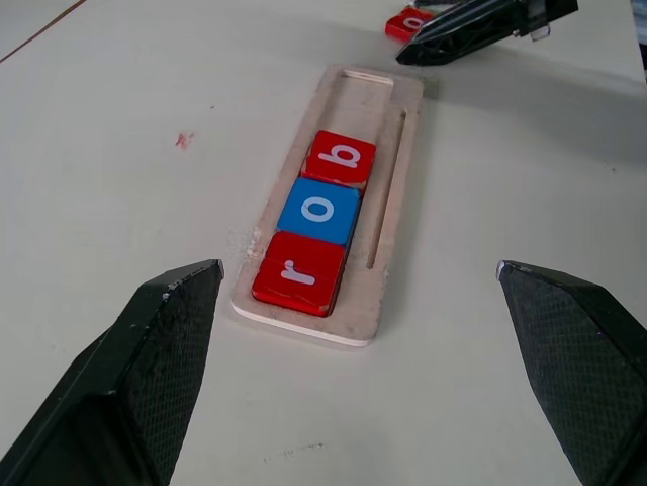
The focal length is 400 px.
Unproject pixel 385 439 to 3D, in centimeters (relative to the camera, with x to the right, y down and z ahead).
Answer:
(2.1, 6.6, 13.3)

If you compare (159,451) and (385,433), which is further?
(385,433)

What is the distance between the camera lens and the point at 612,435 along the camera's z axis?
6.3 cm

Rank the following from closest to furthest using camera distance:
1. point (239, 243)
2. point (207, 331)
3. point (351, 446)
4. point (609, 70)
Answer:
point (207, 331)
point (351, 446)
point (239, 243)
point (609, 70)

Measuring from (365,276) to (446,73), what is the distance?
156 millimetres

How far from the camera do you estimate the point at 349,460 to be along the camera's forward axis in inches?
5.08

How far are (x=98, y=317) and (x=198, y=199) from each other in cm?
6.2

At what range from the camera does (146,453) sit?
6.2 cm

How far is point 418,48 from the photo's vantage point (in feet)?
0.782

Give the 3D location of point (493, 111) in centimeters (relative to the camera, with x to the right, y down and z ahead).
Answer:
(9.8, -7.6, 22.8)

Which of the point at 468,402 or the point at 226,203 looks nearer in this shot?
the point at 468,402

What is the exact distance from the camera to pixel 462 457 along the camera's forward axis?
13.2 cm

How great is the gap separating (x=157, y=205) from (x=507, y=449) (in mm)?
165

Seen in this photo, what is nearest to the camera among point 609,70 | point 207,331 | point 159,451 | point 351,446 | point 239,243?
point 159,451

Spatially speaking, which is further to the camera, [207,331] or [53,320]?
[53,320]

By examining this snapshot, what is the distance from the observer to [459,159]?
20.6 centimetres

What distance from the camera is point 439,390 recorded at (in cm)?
14.3

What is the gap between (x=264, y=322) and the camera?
0.150 metres

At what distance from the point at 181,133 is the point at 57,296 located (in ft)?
0.309

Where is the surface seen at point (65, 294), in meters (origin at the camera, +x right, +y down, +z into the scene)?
(-0.098, 0.019, 0.150)

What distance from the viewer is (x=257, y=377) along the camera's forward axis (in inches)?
5.48

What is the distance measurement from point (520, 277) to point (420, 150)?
0.130 meters

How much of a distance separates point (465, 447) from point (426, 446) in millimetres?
13
